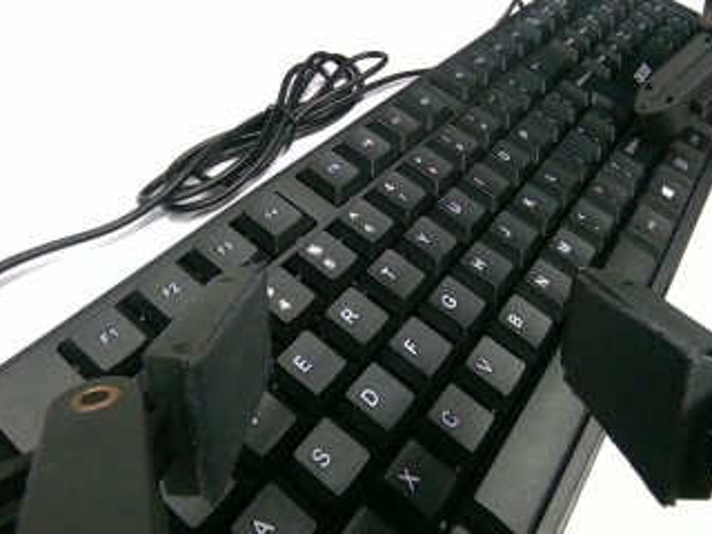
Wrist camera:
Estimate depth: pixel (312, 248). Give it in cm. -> around 14.5 centimeters
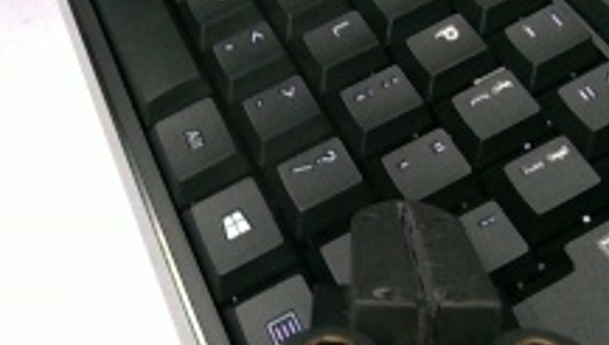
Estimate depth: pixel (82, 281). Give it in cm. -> around 14.1 centimeters
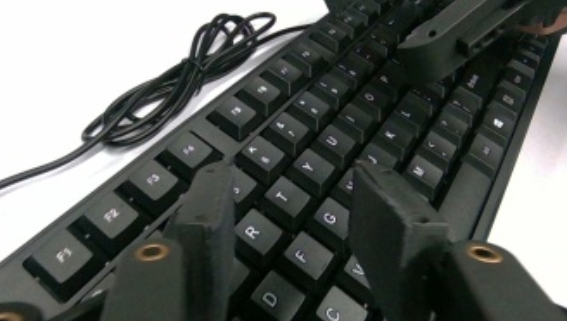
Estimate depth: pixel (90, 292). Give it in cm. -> around 10.9 centimeters
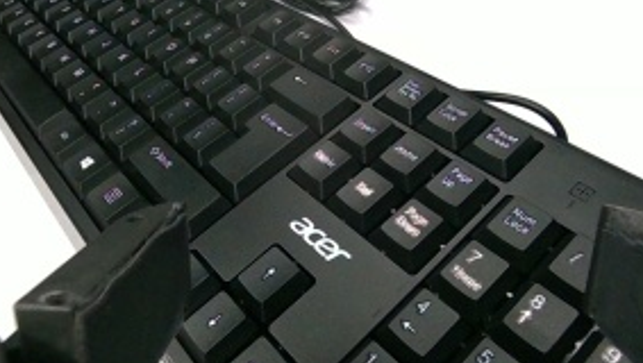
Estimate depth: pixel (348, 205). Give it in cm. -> around 14.7 centimeters
